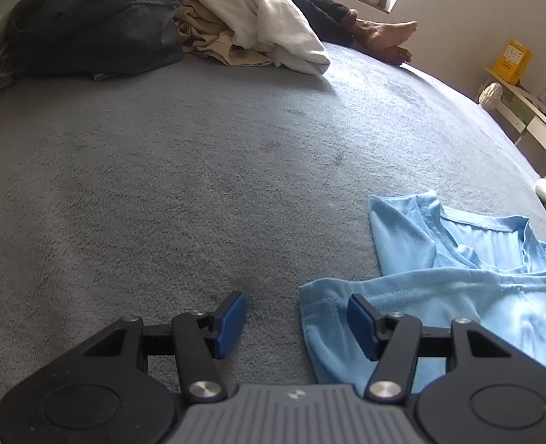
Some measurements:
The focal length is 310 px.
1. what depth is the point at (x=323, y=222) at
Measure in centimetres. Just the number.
21.1
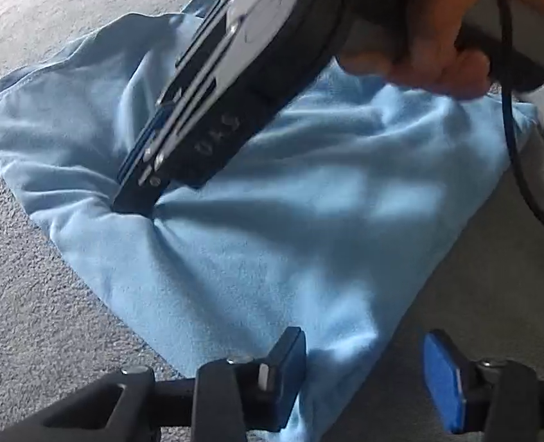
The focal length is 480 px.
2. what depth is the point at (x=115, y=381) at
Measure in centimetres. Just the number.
9.0
